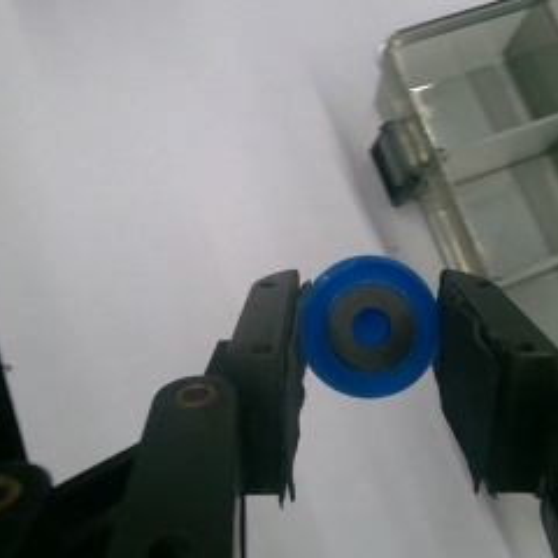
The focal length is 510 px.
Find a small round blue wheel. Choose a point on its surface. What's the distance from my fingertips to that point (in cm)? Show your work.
Where the fingertips would meet: at (364, 308), depth ≈ 11.2 cm
Small round blue wheel: at (368, 319), depth ≈ 9.4 cm
Forward = object depth − fingertip depth = 9.4 − 11.2 = -1.8 cm
Right of the fingertips ≈ -0.1 cm
Down from the fingertips ≈ 0.1 cm
Total distance = √(forward² + right² + down²) = √((-1.8)² + (-0.1)² + 0.1²) = 1.8 cm
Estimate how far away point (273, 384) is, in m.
0.063
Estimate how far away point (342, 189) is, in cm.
21.4
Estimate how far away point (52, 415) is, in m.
0.191
